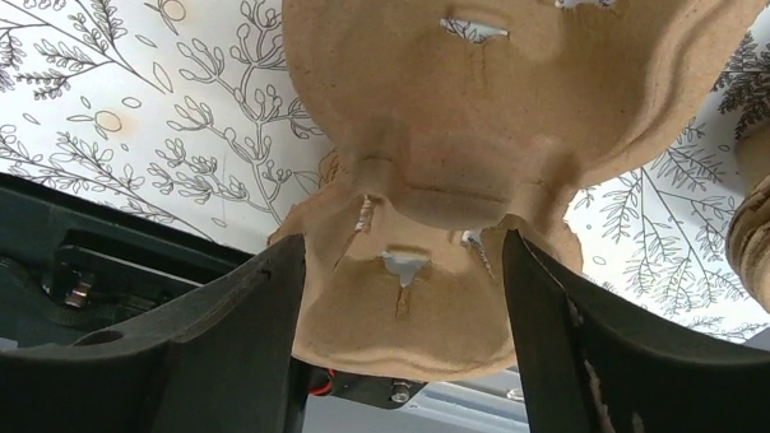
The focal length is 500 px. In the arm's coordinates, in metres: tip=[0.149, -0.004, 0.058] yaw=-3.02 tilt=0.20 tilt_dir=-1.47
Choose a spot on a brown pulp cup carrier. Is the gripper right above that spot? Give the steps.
Brown pulp cup carrier: at (463, 136)
Where the gripper would land: (404, 224)
Offset right in the picture ≈ 0.016 m
Offset up in the picture ≈ 0.031 m
Picture right, in the arm's axes = (cos(yaw), sin(yaw)) = (cos(-3.02), sin(-3.02)) = (-0.993, -0.121)
Picture up, in the arm's axes = (-sin(yaw), cos(yaw)) = (0.121, -0.993)
Move = offset right × picture right + offset up × picture up = 0.016 × (-0.993, -0.121) + 0.031 × (0.121, -0.993) = (-0.012, -0.033) m
Goal = tip + move = (0.149, -0.004) + (-0.012, -0.033) = (0.137, -0.037) m
Distance to move = √((-0.012)² + (-0.033)²) = 0.035 m
Lined up (within 0.02 m)? 0.035 ≥ 0.02, so no
